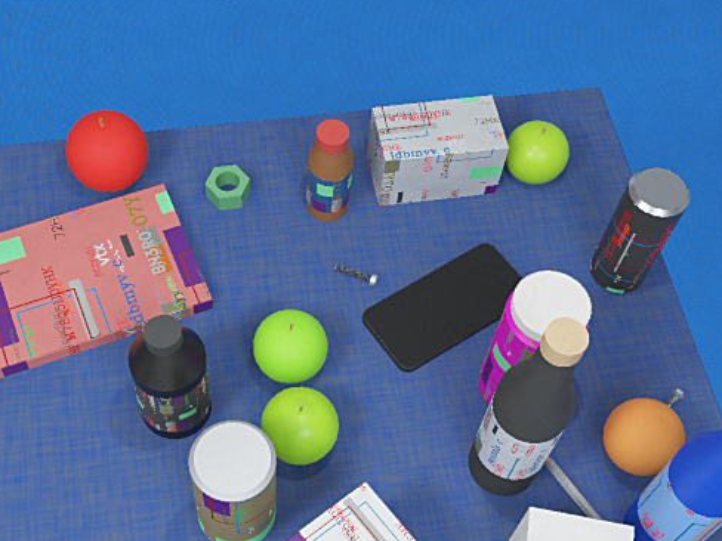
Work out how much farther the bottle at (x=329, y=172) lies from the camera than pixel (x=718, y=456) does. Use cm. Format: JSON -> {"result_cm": 23.4}
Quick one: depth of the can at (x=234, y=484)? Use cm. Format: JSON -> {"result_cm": 76.7}
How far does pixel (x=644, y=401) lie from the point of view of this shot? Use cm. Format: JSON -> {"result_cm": 90.2}
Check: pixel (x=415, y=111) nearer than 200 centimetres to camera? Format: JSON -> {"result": true}
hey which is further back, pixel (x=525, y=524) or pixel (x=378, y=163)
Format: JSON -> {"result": "pixel (x=378, y=163)"}
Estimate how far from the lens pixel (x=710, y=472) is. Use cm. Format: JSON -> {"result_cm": 75.8}
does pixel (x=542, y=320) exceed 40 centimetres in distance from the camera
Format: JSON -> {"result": true}
